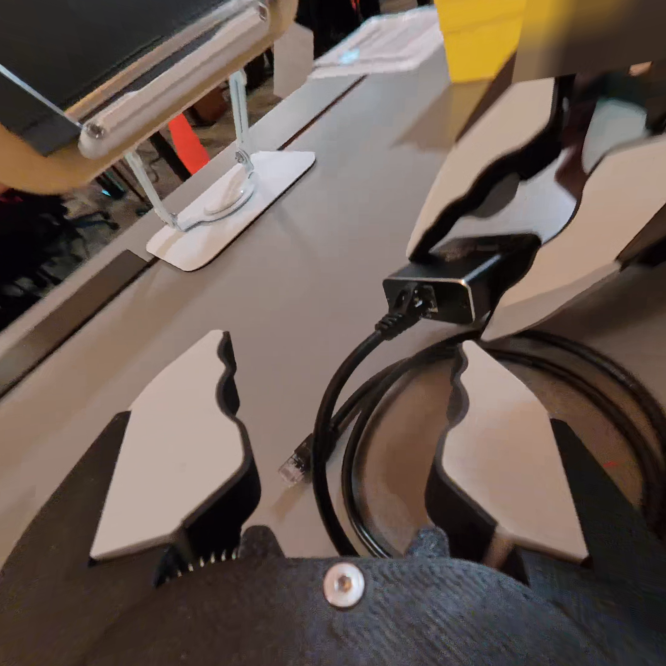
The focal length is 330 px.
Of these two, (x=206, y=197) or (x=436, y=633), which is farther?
(x=206, y=197)

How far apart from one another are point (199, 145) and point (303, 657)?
3.314 meters

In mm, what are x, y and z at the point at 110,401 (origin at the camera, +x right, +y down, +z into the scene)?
(-198, 63, 305)

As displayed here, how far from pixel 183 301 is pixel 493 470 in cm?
35.5

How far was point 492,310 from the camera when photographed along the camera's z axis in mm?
150

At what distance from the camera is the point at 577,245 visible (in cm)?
12.6

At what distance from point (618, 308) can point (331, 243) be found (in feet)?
0.734

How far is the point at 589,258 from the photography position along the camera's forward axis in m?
0.123

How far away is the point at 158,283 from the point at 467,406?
412 millimetres

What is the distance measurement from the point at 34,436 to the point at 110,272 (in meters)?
0.248

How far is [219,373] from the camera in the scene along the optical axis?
10.2 cm

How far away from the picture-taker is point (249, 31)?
13.06 inches

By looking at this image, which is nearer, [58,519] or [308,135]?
[58,519]

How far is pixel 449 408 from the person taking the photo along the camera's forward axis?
0.100 m

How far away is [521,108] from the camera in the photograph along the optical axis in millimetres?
146

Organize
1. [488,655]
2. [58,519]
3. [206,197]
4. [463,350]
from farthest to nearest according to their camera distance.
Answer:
1. [206,197]
2. [463,350]
3. [58,519]
4. [488,655]

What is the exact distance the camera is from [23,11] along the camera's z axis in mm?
268

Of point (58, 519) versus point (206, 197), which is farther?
point (206, 197)

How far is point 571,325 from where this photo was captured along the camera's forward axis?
0.589ft

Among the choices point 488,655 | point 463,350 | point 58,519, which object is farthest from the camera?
point 463,350

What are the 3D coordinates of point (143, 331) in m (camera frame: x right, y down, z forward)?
(-0.196, 0.001, 0.358)

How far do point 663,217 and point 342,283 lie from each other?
19.8 centimetres

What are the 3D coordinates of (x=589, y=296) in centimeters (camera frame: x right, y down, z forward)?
(14.7, -2.0, 18.6)
